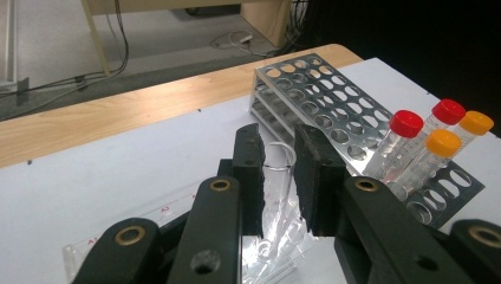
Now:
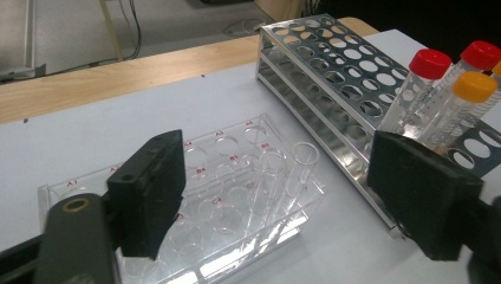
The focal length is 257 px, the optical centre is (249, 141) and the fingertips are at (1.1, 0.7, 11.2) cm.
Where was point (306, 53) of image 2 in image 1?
[297, 96]
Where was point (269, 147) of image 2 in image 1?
[271, 197]
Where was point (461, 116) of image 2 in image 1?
[432, 165]
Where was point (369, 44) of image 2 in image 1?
[354, 85]
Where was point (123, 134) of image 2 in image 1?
[127, 173]
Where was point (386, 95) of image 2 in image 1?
[370, 138]
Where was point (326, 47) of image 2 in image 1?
[315, 89]
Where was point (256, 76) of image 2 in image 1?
[250, 110]
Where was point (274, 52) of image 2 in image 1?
[267, 91]
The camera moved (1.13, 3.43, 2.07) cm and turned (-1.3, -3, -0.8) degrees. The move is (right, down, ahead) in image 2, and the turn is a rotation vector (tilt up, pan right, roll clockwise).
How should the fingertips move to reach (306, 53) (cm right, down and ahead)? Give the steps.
In image 1: (297, 96)
Lens distortion: small
With the camera's turn undone = (297, 96) rotated by (1.3, 3, 0.8) degrees = (312, 90)
Disparity in y = 90 − 53 = 37 px
Pixels from centre = 90 − 141 = -51 px
Depth = (focal length × move down − pixels from centre × move ahead) ÷ disparity = (257 × 3.43 − (-51) × 2.07) ÷ 37 = (881.51 − (-105.57)) ÷ 37 = 987.08 ÷ 37 = 26.7 cm
Right of the camera = (x − centre x) × depth ÷ focal length = (306 − 249) × 26.7 ÷ 257 = 5.9 cm
Down from the camera = (y − centre y) × depth ÷ focal length = (53 − 141) × 26.7 ÷ 257 = -9.1 cm
Offset = (right, down, depth) − fingertips = (5.9, -9.1, 26.7) − (1.1, 0.7, 11.2) = (4.8, -9.8, 15.5) cm
Would closing now pinch that exact spot? no
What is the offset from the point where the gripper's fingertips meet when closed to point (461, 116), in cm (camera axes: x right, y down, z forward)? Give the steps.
In image 1: (432, 165)
Lens distortion: small
With the camera's turn undone = (432, 165) rotated by (1.3, 3, 0.8) degrees = (452, 163)
Disparity in y = 163 − 116 = 47 px
Pixels from centre = 163 − 141 = 22 px
Depth = (focal length × move down − pixels from centre × move ahead) ÷ disparity = (257 × 3.43 − 22 × 2.07) ÷ 47 = (881.51 − 45.54) ÷ 47 = 835.97 ÷ 47 = 17.8 cm
Right of the camera ≈ 14.9 cm
Down from the camera ≈ -1.7 cm
Offset = (right, down, depth) − fingertips = (14.9, -1.7, 17.8) − (1.1, 0.7, 11.2) = (13.8, -2.4, 6.6) cm
Would closing now pinch that exact spot? no
